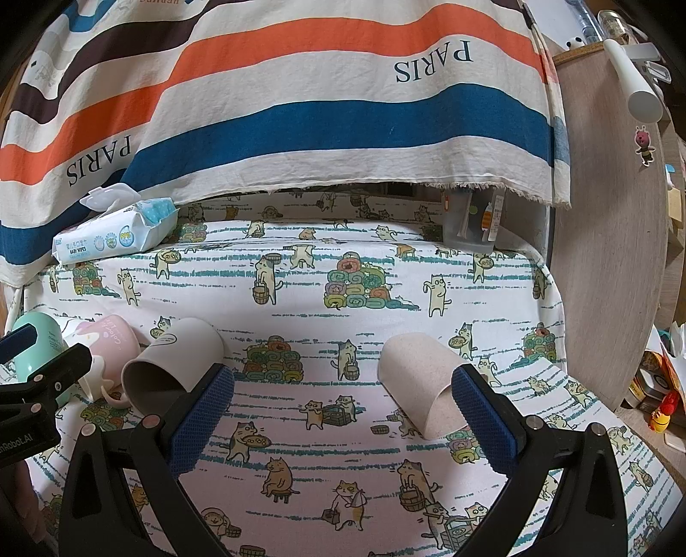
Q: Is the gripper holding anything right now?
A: No, its two jaws are open with nothing between them.
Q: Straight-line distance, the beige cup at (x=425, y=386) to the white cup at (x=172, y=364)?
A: approximately 21.5 cm
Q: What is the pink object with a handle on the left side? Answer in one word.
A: Mug
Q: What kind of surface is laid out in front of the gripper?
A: It is a surface covered with a white cloth printed with cartoon cats and teal lines.
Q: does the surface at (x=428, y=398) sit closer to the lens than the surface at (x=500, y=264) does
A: yes
